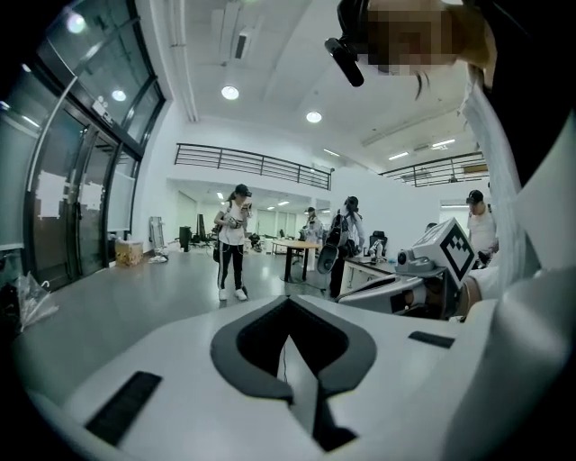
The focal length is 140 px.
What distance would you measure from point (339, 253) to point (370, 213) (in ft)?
9.124

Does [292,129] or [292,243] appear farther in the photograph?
[292,129]

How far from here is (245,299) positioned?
1.752 m

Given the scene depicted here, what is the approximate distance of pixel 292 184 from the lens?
5.120m

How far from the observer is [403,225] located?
3052 mm

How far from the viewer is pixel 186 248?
15.083ft

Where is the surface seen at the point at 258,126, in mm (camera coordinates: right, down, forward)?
(-1208, -4230, 4718)

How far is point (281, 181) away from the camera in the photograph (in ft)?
16.197

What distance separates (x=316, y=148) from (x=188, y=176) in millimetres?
5577

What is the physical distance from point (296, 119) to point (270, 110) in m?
1.161

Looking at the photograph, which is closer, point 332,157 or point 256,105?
point 256,105

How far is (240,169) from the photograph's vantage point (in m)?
4.490

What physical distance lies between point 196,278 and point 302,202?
514.9 centimetres

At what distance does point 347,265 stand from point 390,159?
9201 millimetres

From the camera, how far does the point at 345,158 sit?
6.630m

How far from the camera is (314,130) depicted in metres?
5.353

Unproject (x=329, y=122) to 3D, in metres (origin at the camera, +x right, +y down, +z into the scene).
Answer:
(1.816, -4.713, 4.891)

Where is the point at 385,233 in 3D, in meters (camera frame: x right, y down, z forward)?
(2.815, 0.117, 3.442)

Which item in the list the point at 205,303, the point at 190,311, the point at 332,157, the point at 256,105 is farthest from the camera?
the point at 332,157

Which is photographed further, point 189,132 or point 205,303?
point 189,132

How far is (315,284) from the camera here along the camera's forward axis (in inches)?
100.52

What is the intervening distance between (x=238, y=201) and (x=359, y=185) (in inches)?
165.82

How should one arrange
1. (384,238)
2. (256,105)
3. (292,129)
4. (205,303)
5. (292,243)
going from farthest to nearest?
(292,129)
(256,105)
(384,238)
(292,243)
(205,303)
